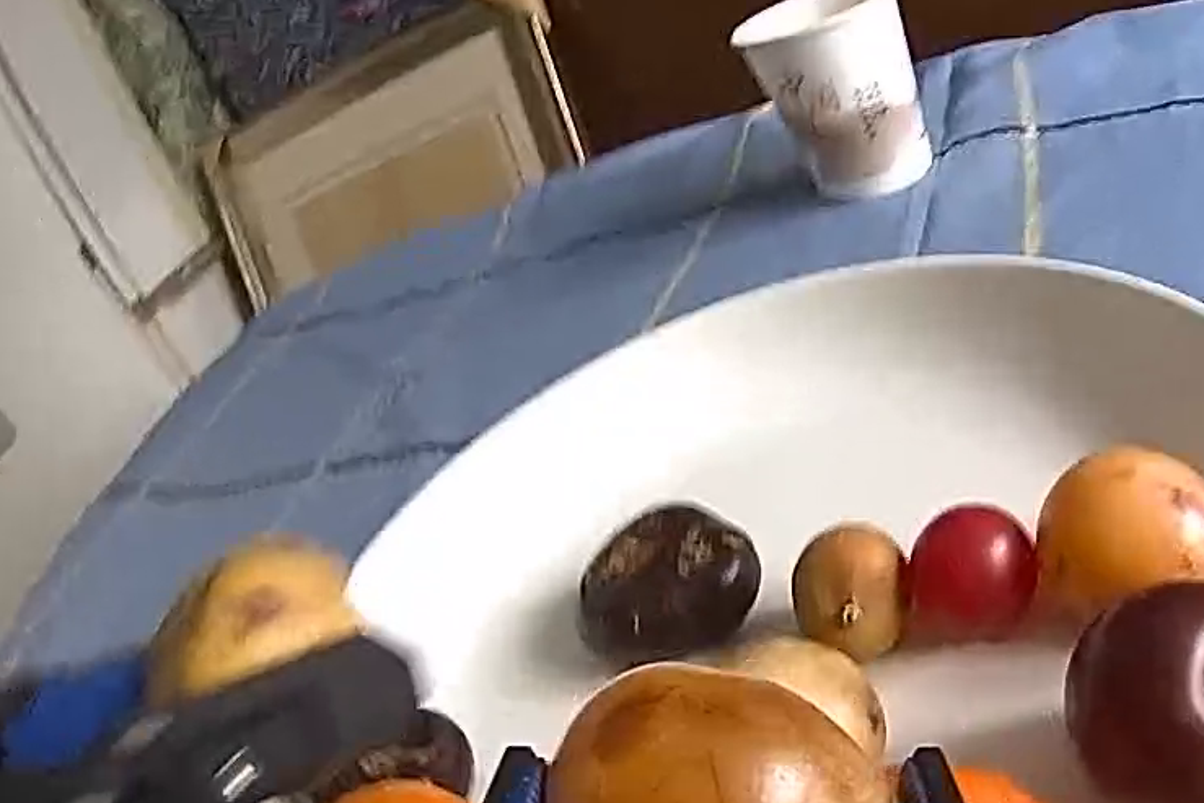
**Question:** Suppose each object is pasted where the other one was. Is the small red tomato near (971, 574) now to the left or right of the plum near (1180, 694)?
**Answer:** right

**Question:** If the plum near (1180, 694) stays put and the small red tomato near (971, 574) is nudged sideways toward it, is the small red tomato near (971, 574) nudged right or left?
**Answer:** right

